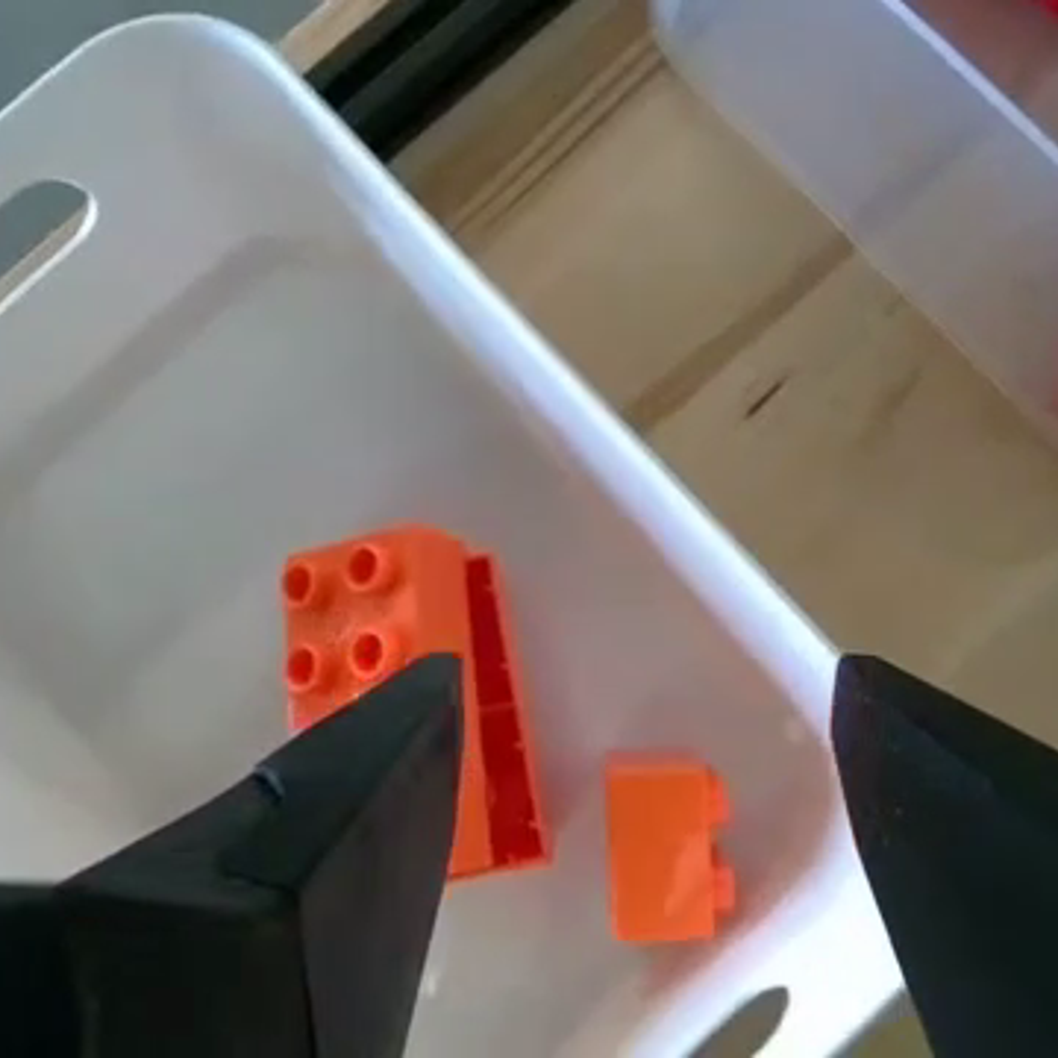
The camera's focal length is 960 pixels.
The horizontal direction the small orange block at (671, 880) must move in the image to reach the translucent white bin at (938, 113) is right.
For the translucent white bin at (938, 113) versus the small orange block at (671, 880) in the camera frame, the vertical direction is up.
